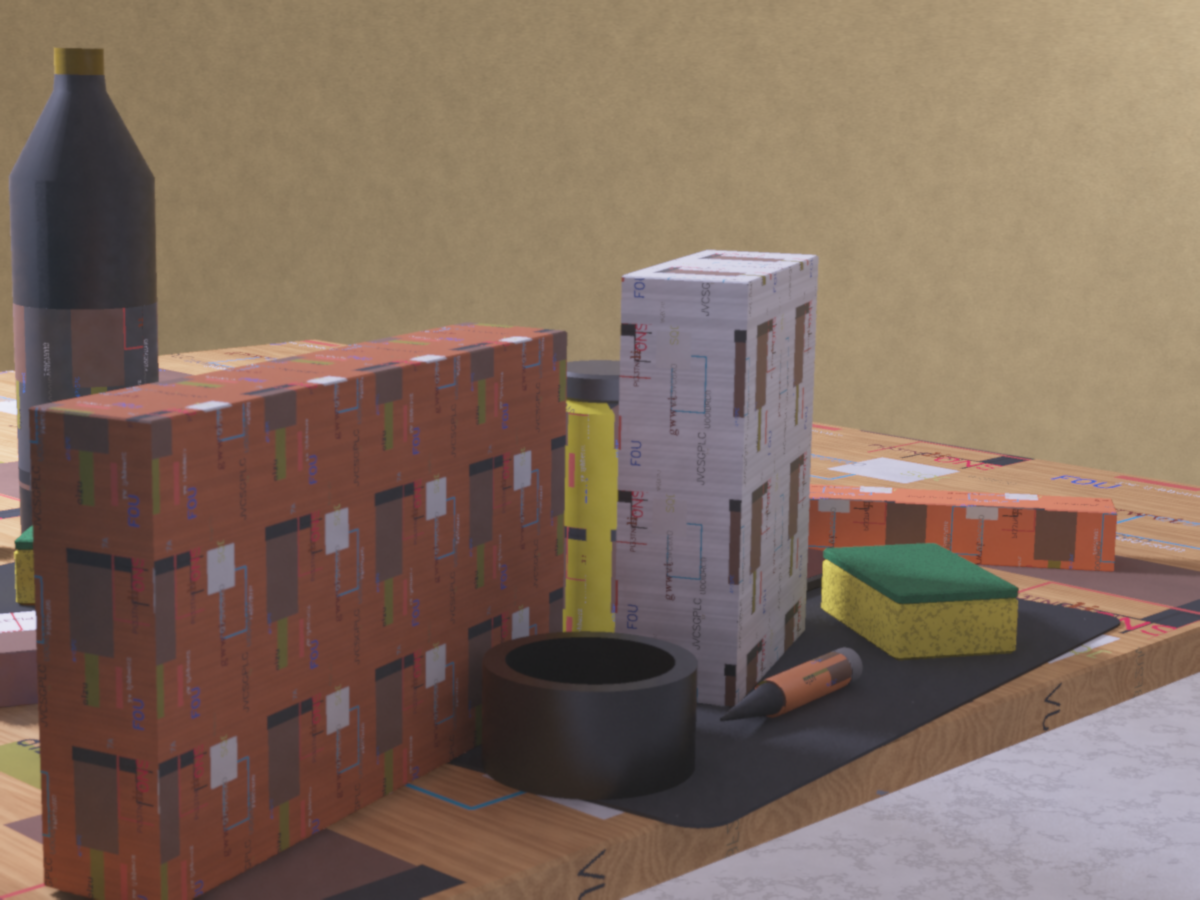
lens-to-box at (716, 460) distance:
3 ft
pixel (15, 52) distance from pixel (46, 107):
17 ft
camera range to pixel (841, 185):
16 ft
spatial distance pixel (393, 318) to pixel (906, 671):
15 ft
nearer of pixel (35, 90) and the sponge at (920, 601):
the sponge at (920, 601)
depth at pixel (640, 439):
3 ft
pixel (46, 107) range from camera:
4 ft
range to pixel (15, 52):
20 ft
